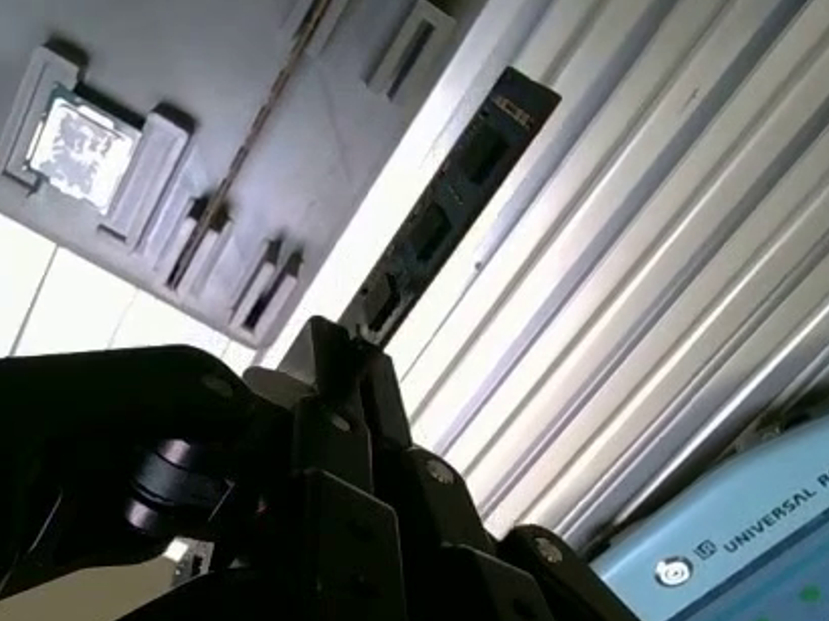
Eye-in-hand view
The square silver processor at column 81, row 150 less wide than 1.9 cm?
No
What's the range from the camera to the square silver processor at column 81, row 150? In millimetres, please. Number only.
312
